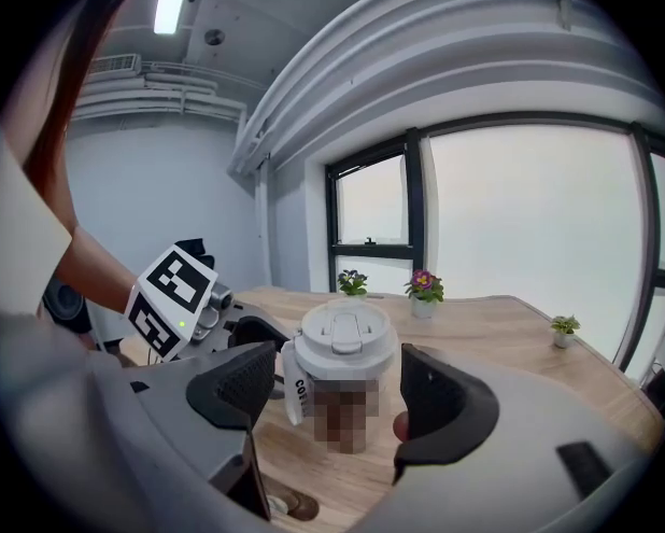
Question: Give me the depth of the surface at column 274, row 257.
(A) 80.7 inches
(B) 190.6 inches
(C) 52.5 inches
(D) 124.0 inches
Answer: A

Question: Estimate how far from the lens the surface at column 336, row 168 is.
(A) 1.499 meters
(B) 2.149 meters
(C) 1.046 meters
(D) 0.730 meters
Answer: A

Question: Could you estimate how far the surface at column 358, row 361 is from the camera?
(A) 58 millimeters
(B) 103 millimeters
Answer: B

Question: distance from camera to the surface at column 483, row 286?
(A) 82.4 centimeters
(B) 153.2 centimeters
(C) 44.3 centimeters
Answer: A

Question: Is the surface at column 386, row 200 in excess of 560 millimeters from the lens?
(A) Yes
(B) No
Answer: A

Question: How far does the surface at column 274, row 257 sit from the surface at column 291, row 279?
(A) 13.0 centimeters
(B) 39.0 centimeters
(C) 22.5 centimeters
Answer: B

